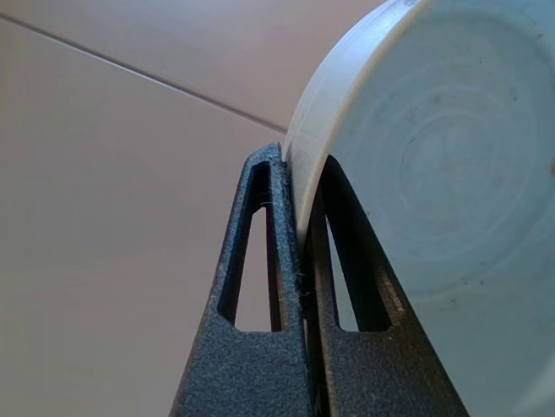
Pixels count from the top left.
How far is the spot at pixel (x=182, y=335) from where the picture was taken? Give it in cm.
Approx. 29.7 cm
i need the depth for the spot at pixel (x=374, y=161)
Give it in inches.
Approx. 6.9 in
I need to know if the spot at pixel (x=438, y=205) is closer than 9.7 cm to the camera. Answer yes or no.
No
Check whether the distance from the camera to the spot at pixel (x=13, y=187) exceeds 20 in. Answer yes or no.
No
